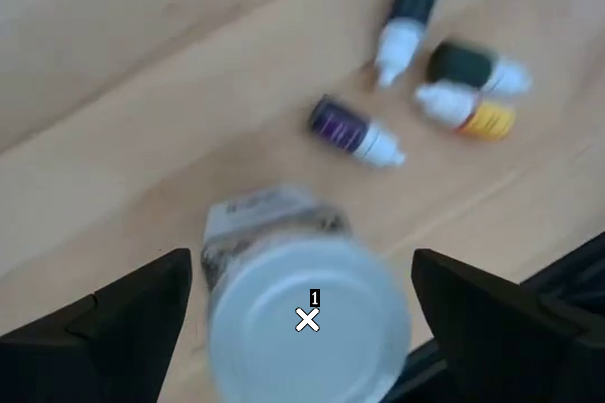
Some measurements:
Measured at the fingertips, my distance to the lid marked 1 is 0.029m.
